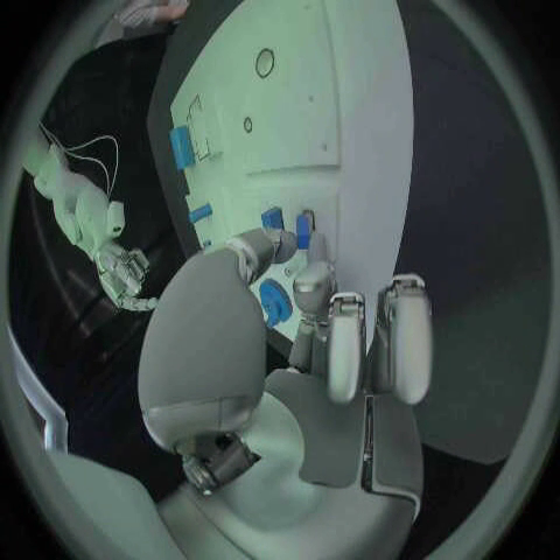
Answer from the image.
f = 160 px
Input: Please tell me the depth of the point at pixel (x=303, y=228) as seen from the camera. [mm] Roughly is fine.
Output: approx. 132 mm
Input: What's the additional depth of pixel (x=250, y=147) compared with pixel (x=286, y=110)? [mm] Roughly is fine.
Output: approx. 39 mm
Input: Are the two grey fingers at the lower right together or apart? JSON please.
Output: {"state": "apart"}
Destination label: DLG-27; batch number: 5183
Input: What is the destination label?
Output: The destination label is DLG-27.
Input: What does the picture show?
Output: A fisheye view past a grey robotic hand toward a white board with several blue parts on it, with another white robotic hand off to the left.
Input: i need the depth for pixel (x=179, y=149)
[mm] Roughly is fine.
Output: approx. 194 mm
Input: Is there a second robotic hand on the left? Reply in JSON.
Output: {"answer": "yes"}
